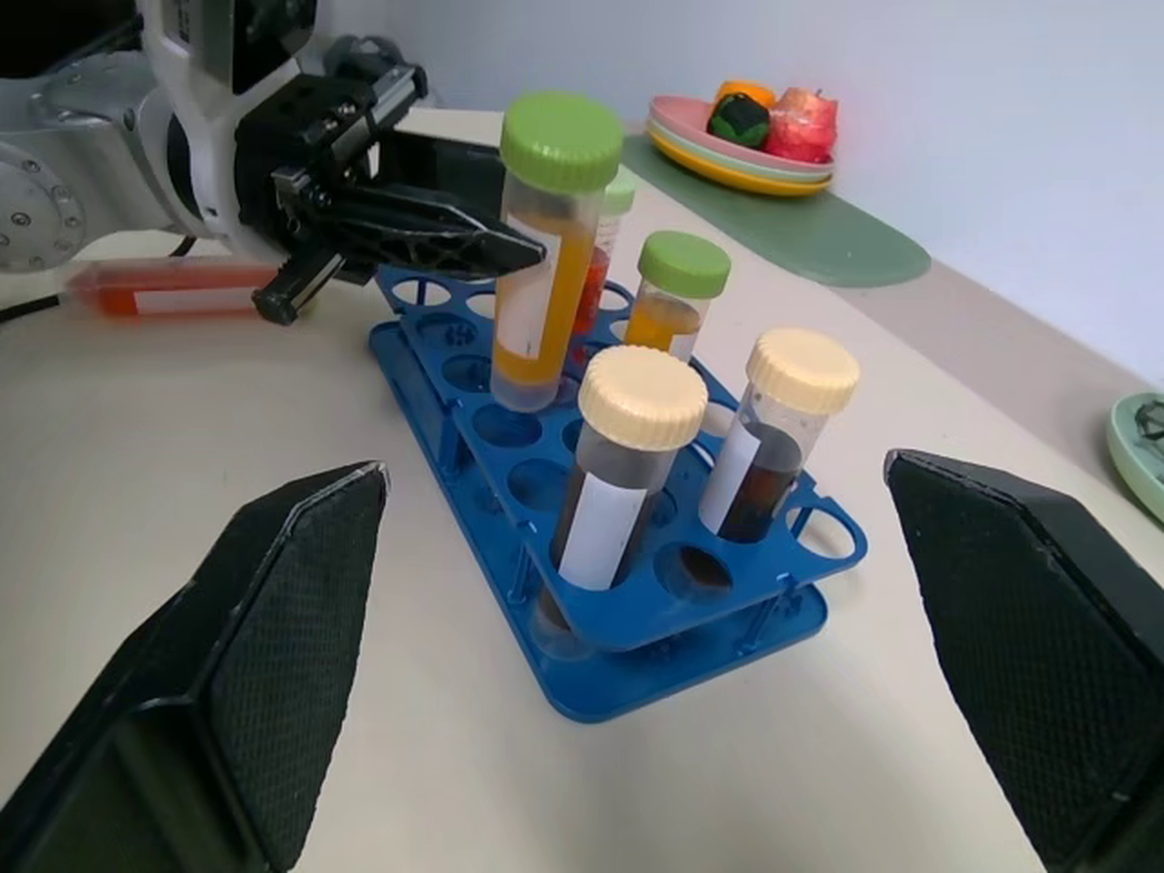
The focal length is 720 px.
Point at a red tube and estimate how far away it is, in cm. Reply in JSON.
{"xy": [175, 286], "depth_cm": 35.1}
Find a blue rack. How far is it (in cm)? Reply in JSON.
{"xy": [619, 601], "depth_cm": 22.8}
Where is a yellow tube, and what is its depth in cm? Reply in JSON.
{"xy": [568, 291], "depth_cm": 24.6}
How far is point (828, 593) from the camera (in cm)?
30.9
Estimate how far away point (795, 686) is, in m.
0.269
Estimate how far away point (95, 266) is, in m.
0.342
